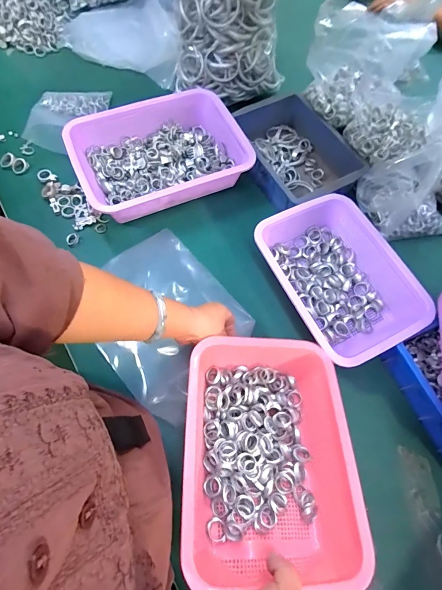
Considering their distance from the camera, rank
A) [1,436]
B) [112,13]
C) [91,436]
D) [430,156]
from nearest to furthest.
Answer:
[1,436], [91,436], [430,156], [112,13]

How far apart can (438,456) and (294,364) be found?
0.793ft

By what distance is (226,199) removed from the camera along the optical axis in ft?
2.110

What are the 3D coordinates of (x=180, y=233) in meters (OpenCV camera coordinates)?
(-0.076, -0.114, 0.609)

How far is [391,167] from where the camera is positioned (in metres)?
0.579

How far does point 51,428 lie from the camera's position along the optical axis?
17.4 centimetres

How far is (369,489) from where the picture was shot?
0.462 m

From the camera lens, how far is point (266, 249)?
0.543 meters

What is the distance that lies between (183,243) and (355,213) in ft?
1.013

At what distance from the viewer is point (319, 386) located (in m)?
0.458

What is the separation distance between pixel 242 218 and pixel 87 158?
31.2 centimetres

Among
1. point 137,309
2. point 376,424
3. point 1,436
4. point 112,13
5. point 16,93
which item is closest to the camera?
point 1,436

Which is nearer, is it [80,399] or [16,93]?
[80,399]

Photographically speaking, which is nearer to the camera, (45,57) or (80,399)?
(80,399)

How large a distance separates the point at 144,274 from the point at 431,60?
34.40 inches

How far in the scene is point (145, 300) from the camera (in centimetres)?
37.2

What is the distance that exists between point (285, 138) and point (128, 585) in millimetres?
735

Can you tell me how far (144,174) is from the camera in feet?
2.044

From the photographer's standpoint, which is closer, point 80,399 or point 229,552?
point 80,399

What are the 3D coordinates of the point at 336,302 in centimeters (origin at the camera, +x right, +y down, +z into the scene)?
(19.3, 1.3, 55.1)

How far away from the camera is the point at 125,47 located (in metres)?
0.807

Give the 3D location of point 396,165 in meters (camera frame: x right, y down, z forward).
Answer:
(0.309, -0.228, 0.577)

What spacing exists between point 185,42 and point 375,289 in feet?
1.957
